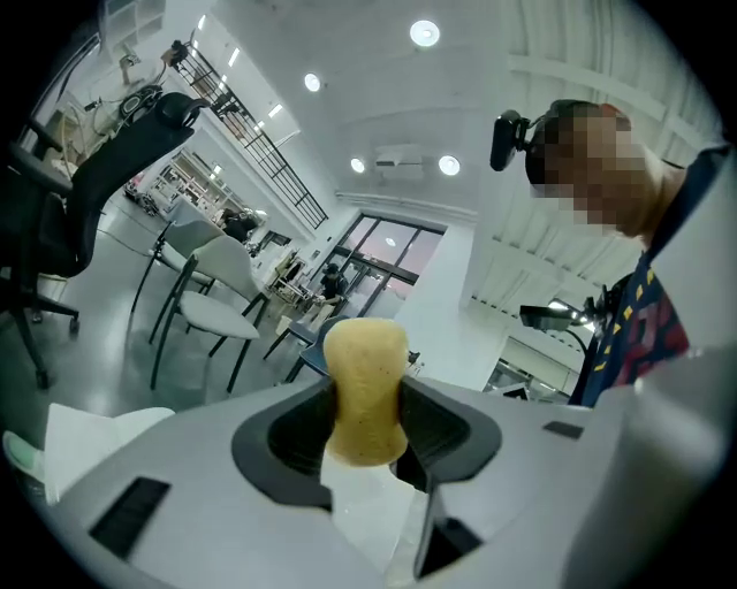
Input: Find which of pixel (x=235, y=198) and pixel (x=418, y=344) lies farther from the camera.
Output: pixel (x=235, y=198)
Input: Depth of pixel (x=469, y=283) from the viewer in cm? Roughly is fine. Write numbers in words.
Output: two hundred sixty-nine centimetres
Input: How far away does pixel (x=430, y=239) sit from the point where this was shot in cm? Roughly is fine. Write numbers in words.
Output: four hundred ninety-two centimetres
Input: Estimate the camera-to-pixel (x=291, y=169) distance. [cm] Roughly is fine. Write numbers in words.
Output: four hundred sixty-nine centimetres
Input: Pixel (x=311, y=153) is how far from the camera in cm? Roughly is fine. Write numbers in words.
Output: four hundred ninety-three centimetres
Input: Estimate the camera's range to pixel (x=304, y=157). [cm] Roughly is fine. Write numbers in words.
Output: four hundred eighty-four centimetres
